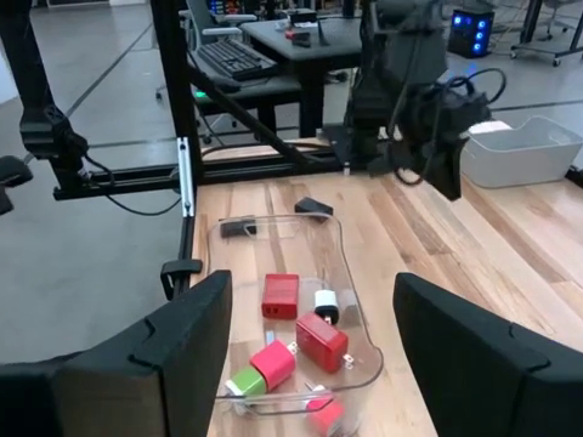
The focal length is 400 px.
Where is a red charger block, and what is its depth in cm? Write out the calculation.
Location: (321, 340)
Edge pixels: (297, 326), (343, 357)
Size in pixels = sqrt((343 - 297)^2 + (357 - 326)^2) = 55 px
Actual size: about 6.1 cm
Distance from the camera = focal length * actual size / size in pixels = 400 * 6.1 / 55 = 44.4 cm
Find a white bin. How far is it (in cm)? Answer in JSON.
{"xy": [524, 155], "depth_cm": 71.3}
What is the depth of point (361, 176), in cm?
81.5
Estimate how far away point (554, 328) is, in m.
0.482
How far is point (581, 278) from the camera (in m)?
0.548
